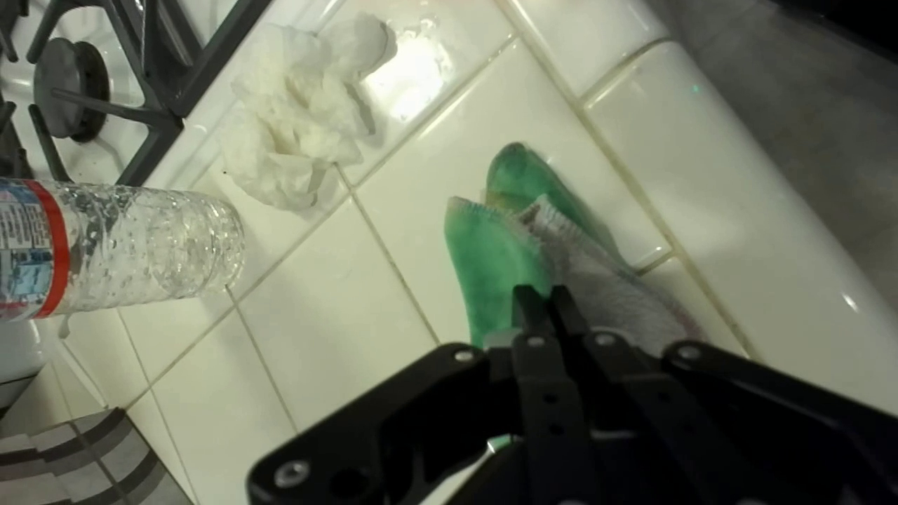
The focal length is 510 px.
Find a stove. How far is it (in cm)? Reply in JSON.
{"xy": [59, 88], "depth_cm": 42.7}
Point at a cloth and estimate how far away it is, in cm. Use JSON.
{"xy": [491, 259], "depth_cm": 18.9}
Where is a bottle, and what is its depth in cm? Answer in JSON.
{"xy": [140, 245], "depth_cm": 25.7}
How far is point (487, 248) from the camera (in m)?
0.19
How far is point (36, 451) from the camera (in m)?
0.33
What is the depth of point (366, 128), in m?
0.26
